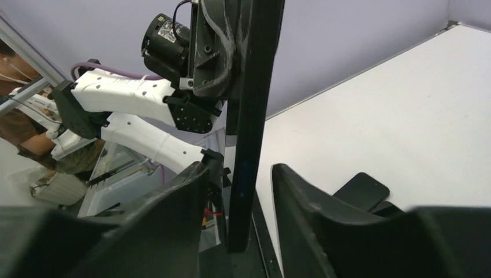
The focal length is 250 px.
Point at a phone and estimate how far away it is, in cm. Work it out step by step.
Pixel: (363, 192)
Edges: (347, 183), (378, 204)
Size in the image = √((378 − 347)² + (204 − 183)²) = 37 px
Physical size ≈ 6.6 cm
Depth = focal length × physical size / size in the image = 250 × 6.6 / 37 = 44.6 cm
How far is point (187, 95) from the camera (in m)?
0.34
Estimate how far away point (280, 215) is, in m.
0.13
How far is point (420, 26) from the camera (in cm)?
74.0
